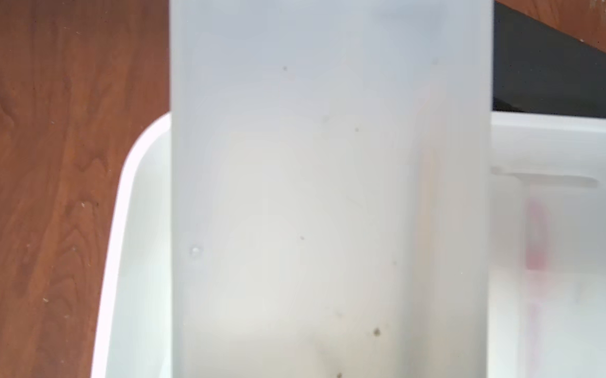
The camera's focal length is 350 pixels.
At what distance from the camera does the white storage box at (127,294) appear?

220 mm.

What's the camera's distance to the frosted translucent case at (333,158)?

76 mm.

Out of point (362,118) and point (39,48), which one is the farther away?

Point (39,48).

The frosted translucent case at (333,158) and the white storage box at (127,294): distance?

195 mm.

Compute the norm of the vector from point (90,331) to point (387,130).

299 mm.

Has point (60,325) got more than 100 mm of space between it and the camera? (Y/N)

Y.

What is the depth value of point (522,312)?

223 mm.

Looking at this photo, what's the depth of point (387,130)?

75 mm.

